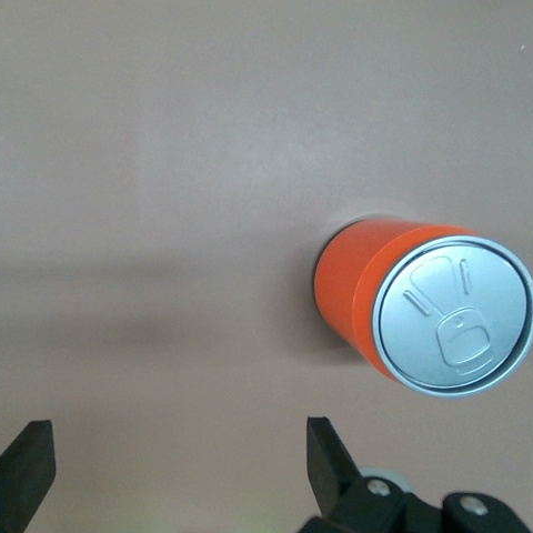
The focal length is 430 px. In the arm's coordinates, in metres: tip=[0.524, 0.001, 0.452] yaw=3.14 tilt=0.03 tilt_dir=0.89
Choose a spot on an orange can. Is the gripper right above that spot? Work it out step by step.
Orange can: at (432, 300)
Spot straight below the gripper: (205, 264)
Gap right in the image ≈ 0.227 m
Gap up in the image ≈ -0.012 m
Image right, in the arm's axes = (cos(yaw), sin(yaw)) = (cos(3.14), sin(3.14)) = (-1.000, 0.002)
Image up, in the arm's axes = (-sin(yaw), cos(yaw)) = (-0.002, -1.000)
Move = gap right * image right + gap up * image up = 0.227 * (-1.000, 0.002) + (-0.012) * (-0.002, -1.000) = (-0.227, 0.012) m
New position = tip + move = (0.524, 0.001) + (-0.227, 0.012) = (0.297, 0.013) m
Length of the move = sqrt((-0.227)^2 + 0.012^2) = 0.227 m
Lined up (within 0.02 m)? 0.227 >= 0.02, so no
